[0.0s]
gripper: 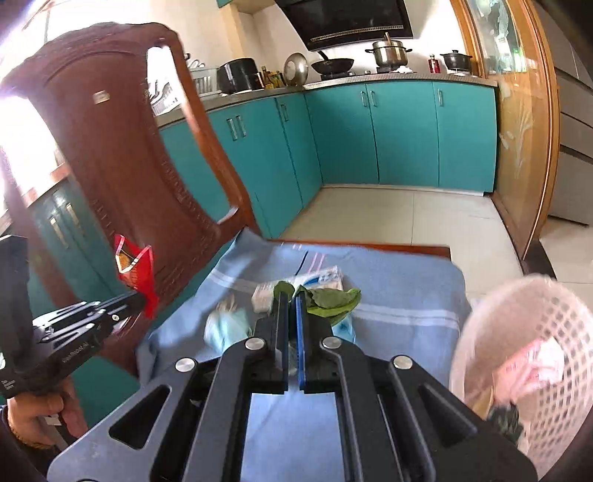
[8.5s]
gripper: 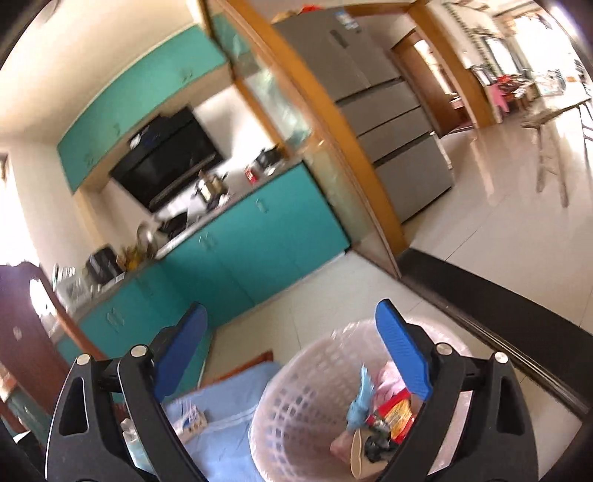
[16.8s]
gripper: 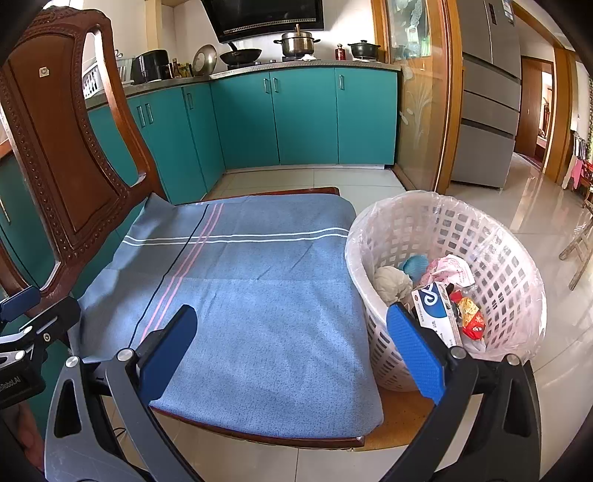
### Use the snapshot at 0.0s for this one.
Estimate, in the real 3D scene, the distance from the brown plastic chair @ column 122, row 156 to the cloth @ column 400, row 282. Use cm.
47.7 cm

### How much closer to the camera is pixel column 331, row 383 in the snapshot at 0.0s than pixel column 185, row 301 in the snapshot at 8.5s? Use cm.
139.9 cm

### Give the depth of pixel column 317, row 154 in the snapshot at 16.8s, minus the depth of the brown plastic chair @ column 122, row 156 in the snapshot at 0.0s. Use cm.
118.5 cm

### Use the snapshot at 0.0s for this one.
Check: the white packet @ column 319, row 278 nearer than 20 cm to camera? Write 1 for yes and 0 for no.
0

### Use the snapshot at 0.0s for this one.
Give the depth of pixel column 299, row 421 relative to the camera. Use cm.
18.2 cm

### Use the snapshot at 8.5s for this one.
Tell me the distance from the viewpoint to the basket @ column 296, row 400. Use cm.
28.6 cm

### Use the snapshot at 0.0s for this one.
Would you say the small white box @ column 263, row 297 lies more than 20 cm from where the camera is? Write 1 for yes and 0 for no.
1

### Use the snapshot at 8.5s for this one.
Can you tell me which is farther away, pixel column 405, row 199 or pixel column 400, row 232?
pixel column 405, row 199

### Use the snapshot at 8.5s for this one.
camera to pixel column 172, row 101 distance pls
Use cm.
132.7 cm

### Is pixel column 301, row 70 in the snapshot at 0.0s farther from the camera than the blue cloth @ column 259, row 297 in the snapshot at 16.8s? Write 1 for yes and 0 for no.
1

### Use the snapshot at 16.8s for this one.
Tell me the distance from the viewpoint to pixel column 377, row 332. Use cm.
21.3 cm

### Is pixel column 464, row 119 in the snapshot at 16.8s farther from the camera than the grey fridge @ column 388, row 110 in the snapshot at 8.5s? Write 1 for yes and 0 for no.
0

